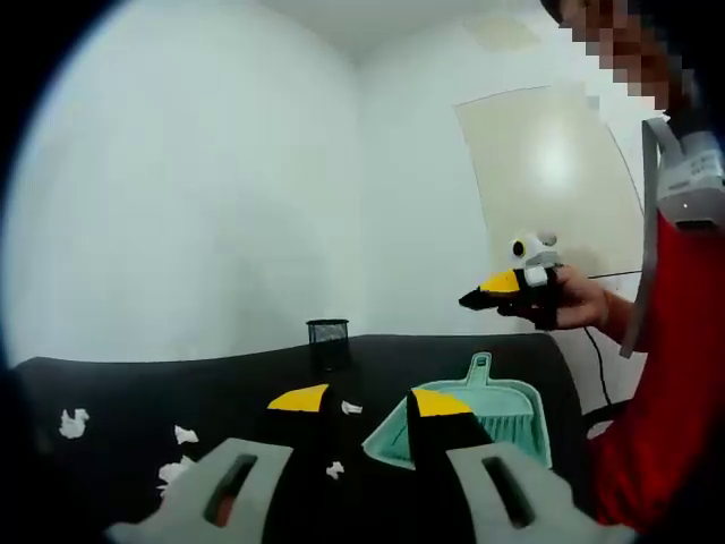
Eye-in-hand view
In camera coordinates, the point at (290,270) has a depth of 71.6 centimetres.
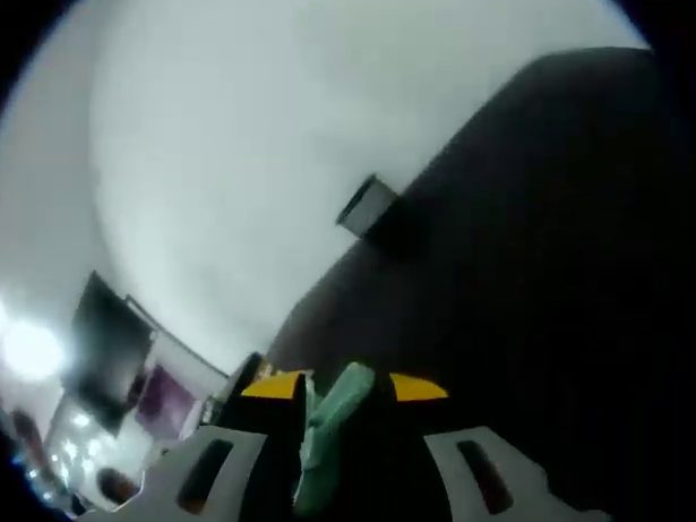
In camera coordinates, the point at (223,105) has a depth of 48.4 centimetres.
